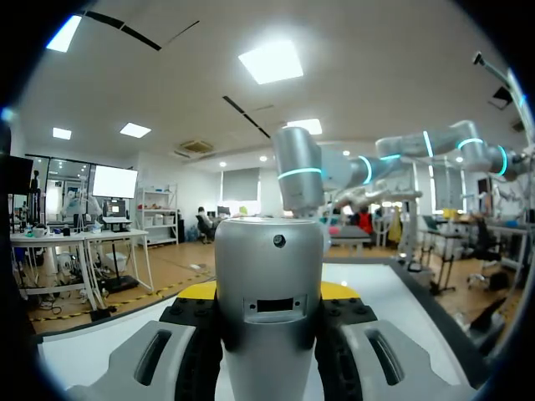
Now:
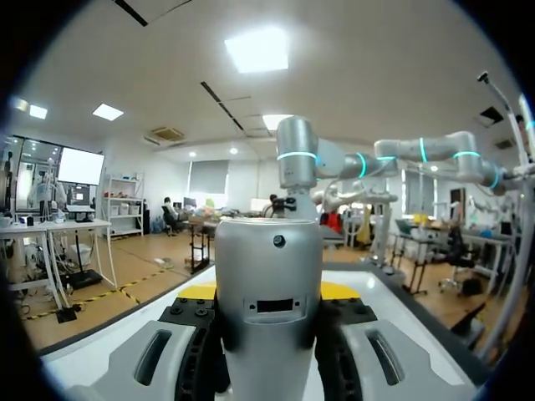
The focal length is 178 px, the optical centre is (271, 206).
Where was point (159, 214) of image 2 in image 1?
[193, 223]
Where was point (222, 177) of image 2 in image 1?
[254, 185]
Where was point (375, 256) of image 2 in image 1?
[403, 254]
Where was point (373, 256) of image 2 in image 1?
[400, 254]
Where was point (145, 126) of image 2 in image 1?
[174, 141]
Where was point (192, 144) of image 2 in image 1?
[222, 155]
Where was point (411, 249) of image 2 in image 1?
[441, 245]
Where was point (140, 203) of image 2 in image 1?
[174, 213]
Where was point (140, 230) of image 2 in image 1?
[175, 239]
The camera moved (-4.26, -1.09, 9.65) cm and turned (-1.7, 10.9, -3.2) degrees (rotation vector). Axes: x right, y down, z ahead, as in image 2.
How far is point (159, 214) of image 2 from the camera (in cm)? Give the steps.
In image 1: (193, 223)
Lens distortion: too large to triangulate
Estimated depth ≈ 465.3 cm
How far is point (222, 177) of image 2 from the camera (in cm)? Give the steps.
In image 1: (254, 185)
Lens distortion: small
Corrected for the turn = (254, 185) rotated by (1.7, -10.9, 3.2) degrees = (220, 177)
Shift in x = 220 - 222 = -2 px, too small to triangulate
Estimated depth ≈ 508.8 cm
